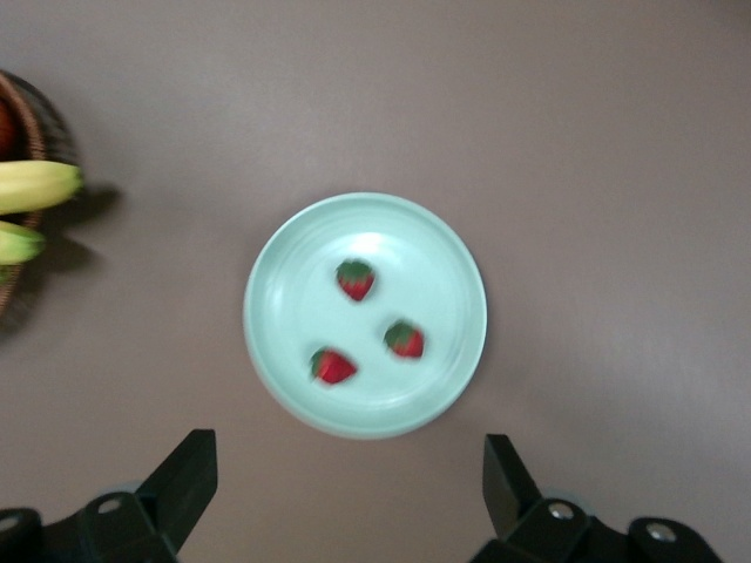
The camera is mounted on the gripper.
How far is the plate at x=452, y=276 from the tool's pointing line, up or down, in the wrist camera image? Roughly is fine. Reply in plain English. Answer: In the wrist camera image, the vertical offset of the plate from the gripper's pointing line is 5cm up.
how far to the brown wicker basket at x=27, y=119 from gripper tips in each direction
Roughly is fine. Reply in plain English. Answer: The gripper-frame move from the fingertips to the brown wicker basket is 28cm left, 18cm up and 23cm forward.
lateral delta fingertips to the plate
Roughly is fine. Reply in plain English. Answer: In the left-right direction, the plate is displaced from the claw by 7cm right.
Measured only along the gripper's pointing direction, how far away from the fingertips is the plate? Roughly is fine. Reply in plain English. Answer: Ignoring sideways offset, the plate is ahead of the fingertips along the gripper's pointing direction by 22cm.
